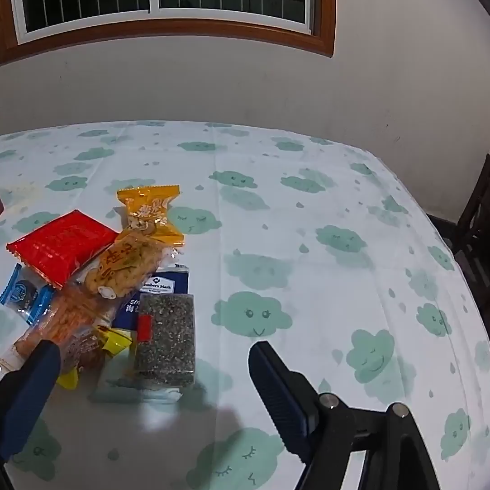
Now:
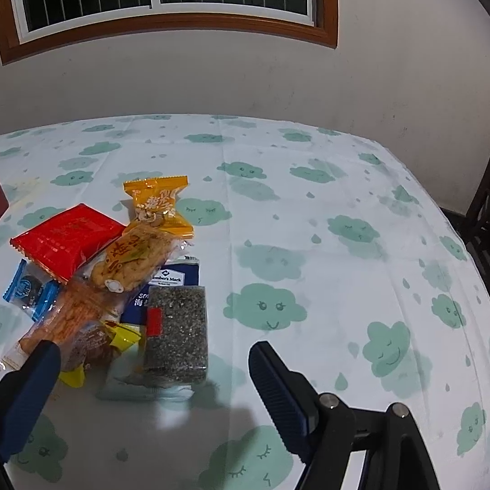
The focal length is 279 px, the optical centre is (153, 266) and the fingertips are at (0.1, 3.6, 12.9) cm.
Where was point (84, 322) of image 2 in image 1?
[78, 327]
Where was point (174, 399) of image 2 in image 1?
[163, 401]
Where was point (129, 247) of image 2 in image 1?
[122, 255]
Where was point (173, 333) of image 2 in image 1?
[162, 339]
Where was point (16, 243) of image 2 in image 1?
[12, 248]
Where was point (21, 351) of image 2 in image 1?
[17, 353]
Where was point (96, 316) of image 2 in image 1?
[89, 321]
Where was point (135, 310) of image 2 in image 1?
[126, 315]
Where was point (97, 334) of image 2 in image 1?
[90, 338]
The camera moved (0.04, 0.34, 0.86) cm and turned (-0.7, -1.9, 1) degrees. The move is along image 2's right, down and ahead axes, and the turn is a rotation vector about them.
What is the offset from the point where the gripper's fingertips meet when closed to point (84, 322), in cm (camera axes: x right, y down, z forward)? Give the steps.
Same point in image 1: (78, 327)
Lens distortion: small
Corrected for the turn = (78, 327) rotated by (0.7, 1.9, -1) degrees = (89, 324)
Disparity in x = 89 − 84 = 5 px, too small to triangulate
Depth ≈ 18.8 cm
Right of the camera ≈ -4.8 cm
Down from the camera ≈ 4.0 cm
Offset = (right, down, depth) − fingertips = (-4.8, 4.0, 18.8) − (0.1, 3.6, 12.9) = (-4.9, 0.4, 5.9) cm
Between the fingers? no
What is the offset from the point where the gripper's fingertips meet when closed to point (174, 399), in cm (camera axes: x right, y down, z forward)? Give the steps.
Same point in image 1: (163, 401)
Lens distortion: too large to triangulate
Depth ≈ 16.6 cm
Right of the camera ≈ 1.4 cm
Down from the camera ≈ 8.7 cm
Offset = (right, down, depth) − fingertips = (1.4, 8.7, 16.6) − (0.1, 3.6, 12.9) = (1.3, 5.1, 3.7) cm
Between the fingers? no
